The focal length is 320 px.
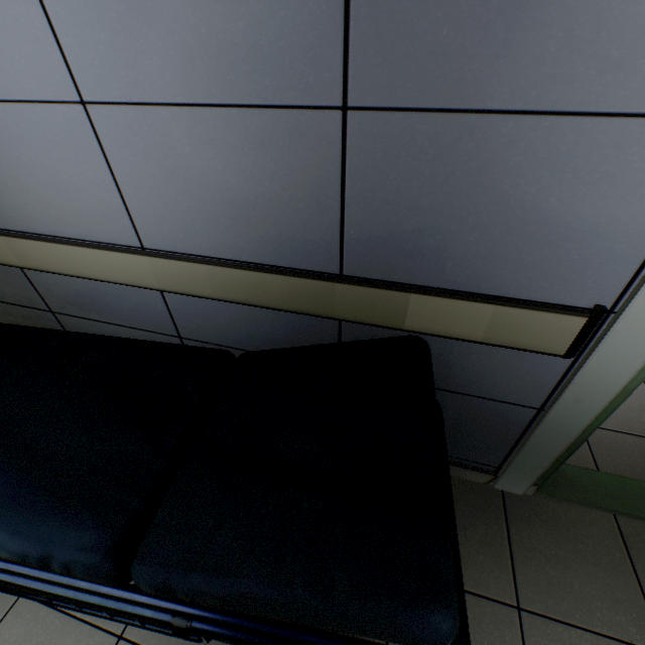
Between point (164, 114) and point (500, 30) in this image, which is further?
point (164, 114)

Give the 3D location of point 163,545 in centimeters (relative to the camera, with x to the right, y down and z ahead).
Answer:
(-38, 53, 77)

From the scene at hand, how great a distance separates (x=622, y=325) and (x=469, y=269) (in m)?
0.46

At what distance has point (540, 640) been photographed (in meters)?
1.23

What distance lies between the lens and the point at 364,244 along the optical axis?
1028 mm

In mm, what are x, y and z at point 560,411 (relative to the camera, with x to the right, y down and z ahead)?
(895, 335, 1211)

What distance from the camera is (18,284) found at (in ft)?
5.60

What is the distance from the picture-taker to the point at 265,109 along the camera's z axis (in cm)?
86

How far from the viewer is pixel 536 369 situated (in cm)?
116

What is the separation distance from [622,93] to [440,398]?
1083 mm

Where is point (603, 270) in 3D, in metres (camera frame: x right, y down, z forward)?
(0.77, -0.14, 0.89)

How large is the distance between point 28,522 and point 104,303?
105 cm

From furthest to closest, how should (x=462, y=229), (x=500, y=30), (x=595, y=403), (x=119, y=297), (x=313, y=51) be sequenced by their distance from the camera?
(x=119, y=297), (x=595, y=403), (x=462, y=229), (x=313, y=51), (x=500, y=30)

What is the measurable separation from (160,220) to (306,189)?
590 millimetres

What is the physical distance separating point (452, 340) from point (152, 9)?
4.18 ft

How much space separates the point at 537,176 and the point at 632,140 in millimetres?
177

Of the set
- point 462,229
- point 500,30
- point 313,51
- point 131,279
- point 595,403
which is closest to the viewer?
point 500,30

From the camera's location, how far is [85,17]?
84cm

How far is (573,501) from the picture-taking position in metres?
1.58

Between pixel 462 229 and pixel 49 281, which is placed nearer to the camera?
pixel 462 229

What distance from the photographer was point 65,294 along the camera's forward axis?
65.0 inches

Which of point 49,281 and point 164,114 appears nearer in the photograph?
point 164,114

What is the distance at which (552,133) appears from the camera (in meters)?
0.73
